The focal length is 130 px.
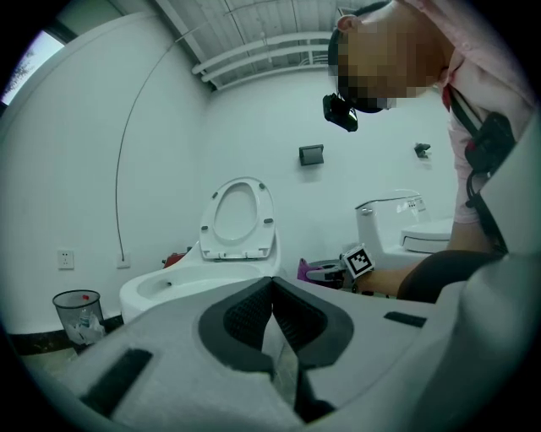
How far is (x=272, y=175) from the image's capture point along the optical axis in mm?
960

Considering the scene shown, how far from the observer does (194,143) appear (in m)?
1.145

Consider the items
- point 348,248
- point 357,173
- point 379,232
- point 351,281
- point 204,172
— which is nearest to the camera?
point 351,281

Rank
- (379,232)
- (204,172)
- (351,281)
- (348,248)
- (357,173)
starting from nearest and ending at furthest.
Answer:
(351,281)
(379,232)
(348,248)
(357,173)
(204,172)

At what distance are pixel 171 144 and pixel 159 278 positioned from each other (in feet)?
3.586

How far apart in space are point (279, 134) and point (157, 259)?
1359mm

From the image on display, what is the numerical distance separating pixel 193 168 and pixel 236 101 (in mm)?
975

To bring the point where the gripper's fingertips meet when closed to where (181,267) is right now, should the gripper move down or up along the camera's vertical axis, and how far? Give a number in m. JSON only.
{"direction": "down", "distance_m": 0.141}

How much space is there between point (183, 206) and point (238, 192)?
26.37 inches

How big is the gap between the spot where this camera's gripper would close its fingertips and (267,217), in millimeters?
411

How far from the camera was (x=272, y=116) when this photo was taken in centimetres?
106.2

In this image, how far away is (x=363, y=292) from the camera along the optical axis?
0.931 ft

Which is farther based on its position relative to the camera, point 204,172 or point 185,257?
point 204,172

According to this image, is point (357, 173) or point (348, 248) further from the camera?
point (357, 173)

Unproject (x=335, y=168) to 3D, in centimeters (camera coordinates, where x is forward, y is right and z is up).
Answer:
(87.4, 48.6, 35.0)

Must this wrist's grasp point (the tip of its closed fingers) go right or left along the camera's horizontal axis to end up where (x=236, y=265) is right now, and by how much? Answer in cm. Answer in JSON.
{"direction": "left", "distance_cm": 14.0}

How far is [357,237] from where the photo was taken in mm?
767

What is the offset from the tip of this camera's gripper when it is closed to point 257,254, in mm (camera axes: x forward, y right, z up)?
(363, -59, -100)

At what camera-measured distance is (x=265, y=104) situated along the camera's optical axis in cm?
111.5

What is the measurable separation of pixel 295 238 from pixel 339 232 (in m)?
0.306

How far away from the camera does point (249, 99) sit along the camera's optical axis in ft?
3.872

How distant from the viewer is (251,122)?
109.7 cm

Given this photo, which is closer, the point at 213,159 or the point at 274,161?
the point at 274,161

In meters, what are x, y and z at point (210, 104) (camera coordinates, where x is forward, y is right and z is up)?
(1.323, -0.821, 1.518)

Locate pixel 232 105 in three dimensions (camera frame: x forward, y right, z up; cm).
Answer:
(121.4, -46.5, 131.8)

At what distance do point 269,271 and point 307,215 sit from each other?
0.594 metres

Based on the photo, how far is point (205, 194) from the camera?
3.491 feet
